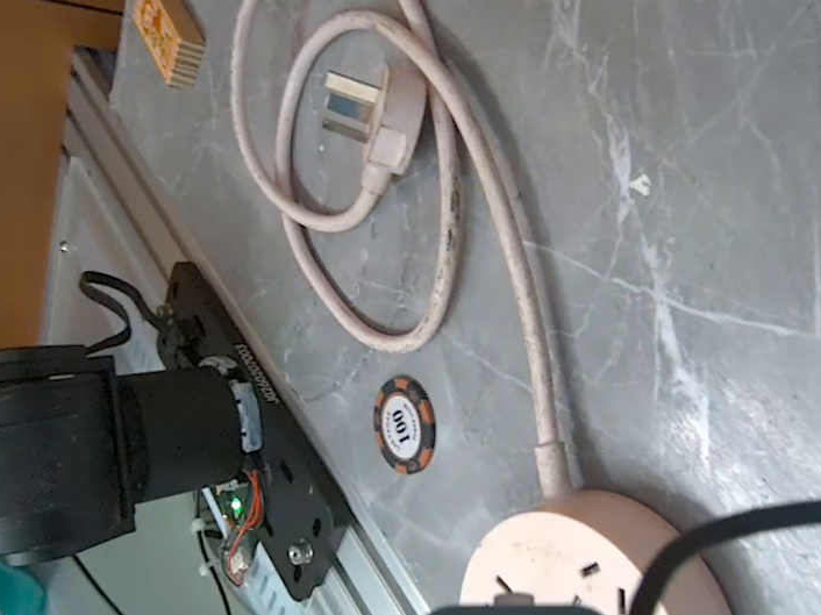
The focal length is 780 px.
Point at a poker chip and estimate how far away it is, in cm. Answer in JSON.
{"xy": [401, 402], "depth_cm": 34.1}
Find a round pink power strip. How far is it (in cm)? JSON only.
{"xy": [572, 552], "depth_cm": 24.5}
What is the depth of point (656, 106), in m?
0.240
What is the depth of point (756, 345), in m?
0.226
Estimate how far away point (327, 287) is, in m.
0.366
